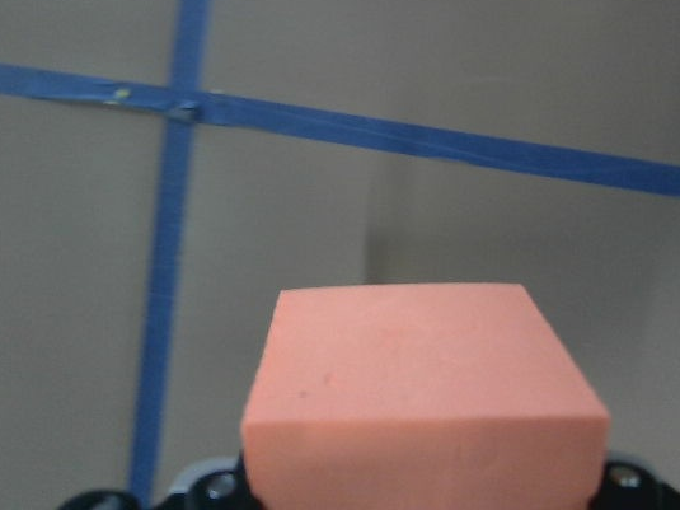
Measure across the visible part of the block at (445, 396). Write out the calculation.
Physical span: about 6.4 cm
Opposite edges: (249, 396), (595, 396)
Apparent span = 595 - 249 = 346 px
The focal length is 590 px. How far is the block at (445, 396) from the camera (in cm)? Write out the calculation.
Depth = focal length * physical span / apparent span = 590 * 6.4 / 346 = 10.9 cm
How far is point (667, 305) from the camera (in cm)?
19.3
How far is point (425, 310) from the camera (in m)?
0.141
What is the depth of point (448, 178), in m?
0.191
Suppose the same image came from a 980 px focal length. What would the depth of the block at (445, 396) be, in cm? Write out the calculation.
Depth = focal length * physical span / apparent span = 980 * 6.4 / 346 = 18.1 cm
